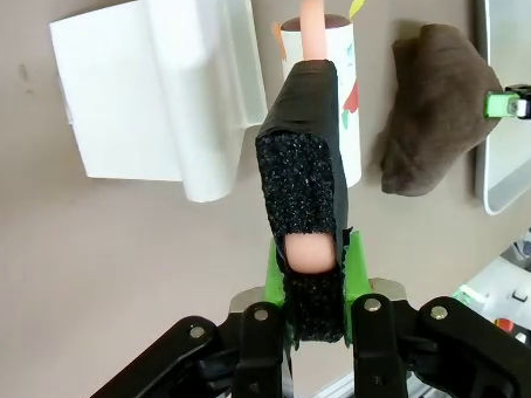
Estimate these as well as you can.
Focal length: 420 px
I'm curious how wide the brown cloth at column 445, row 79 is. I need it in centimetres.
Approximately 9.0 centimetres.

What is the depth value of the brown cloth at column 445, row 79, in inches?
That's 14.9 inches.

